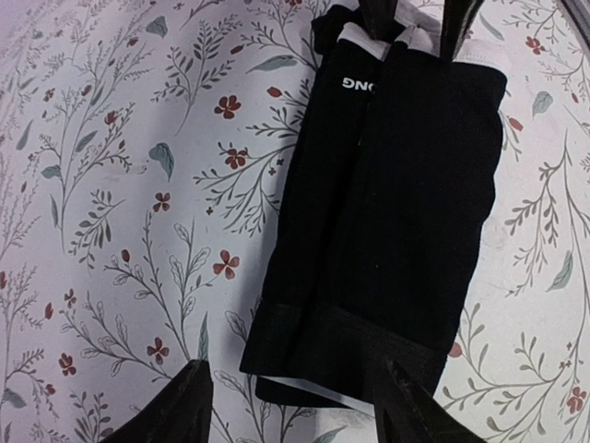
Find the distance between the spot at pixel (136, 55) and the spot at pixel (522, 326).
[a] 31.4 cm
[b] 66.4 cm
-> a
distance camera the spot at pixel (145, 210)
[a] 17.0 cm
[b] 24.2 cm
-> a
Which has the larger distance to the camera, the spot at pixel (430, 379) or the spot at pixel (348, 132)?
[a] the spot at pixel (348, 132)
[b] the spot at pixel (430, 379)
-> a
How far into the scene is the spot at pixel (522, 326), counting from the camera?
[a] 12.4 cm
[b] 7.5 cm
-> a
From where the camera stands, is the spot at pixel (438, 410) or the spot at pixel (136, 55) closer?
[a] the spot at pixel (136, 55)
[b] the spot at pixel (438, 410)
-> b
